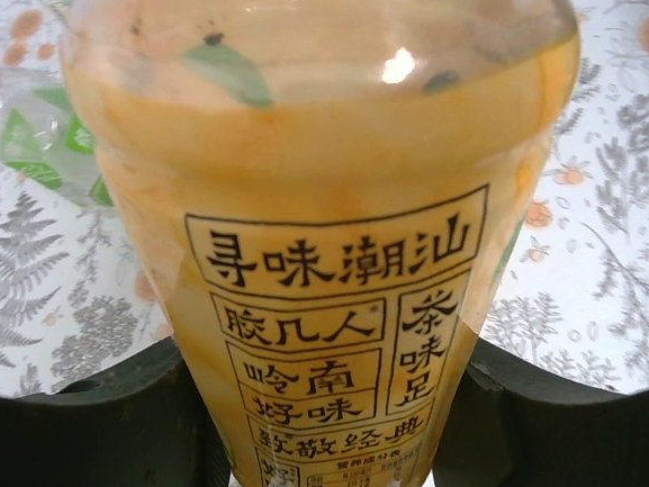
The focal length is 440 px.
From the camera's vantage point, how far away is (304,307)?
0.06m

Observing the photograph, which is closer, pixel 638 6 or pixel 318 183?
pixel 318 183

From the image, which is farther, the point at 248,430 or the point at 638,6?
the point at 638,6

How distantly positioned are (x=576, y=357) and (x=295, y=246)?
0.908 feet

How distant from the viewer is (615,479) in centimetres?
4.8

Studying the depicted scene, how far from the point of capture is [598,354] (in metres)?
0.27

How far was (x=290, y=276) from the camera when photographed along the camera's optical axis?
0.05m

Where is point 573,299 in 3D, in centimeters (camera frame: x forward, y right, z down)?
(27.9, 15.9, 3.6)

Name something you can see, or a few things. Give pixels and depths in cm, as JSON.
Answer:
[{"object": "amber bottle", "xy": [330, 260], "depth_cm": 5.3}]

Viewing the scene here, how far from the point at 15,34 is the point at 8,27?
0.02 meters

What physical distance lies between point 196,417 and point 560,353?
252mm

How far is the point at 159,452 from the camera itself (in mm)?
74

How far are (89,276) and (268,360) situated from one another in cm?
34.7

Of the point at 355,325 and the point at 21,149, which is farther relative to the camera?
the point at 21,149

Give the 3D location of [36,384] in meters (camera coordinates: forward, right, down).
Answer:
(0.336, -0.222, 0.109)

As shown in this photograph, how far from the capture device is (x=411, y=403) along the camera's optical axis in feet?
0.25

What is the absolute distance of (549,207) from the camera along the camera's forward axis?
0.30 metres

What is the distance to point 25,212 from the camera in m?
0.39
